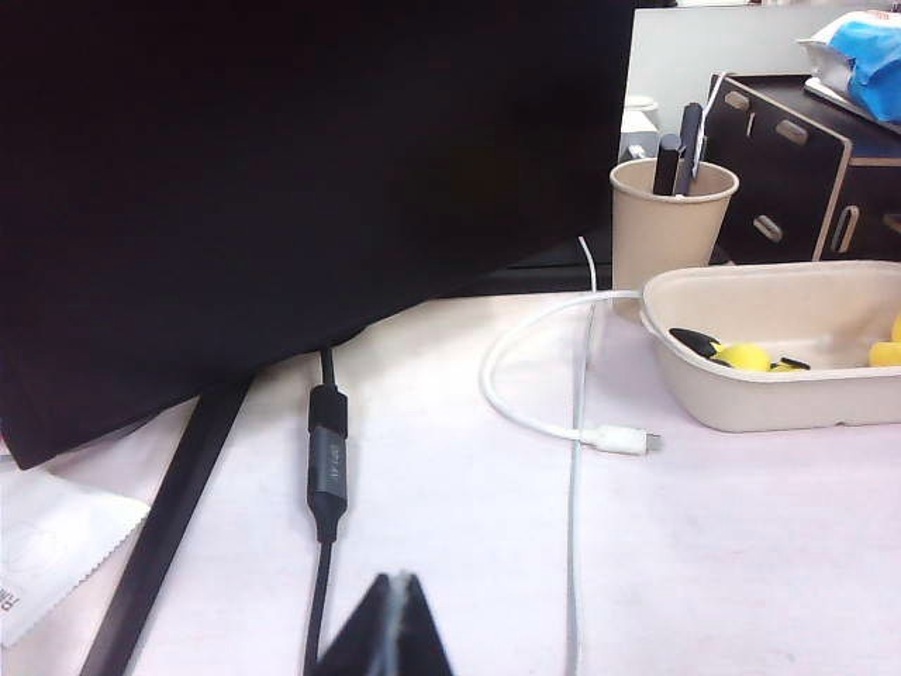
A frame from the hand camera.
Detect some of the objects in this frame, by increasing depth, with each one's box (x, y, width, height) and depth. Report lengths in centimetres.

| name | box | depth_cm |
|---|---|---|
| black computer monitor | [0, 0, 634, 468] | 25.9 |
| black cable adapter | [307, 382, 41, 162] | 28.0 |
| white paper packet | [0, 463, 149, 185] | 28.2 |
| white USB-C cable | [480, 290, 176, 165] | 31.8 |
| yellow black toy | [670, 328, 139, 44] | 33.9 |
| black pen | [653, 134, 28, 62] | 34.4 |
| beige paper cup | [610, 159, 129, 162] | 38.6 |
| beige paper tray | [642, 261, 259, 171] | 39.2 |
| black pen | [673, 103, 29, 93] | 40.3 |

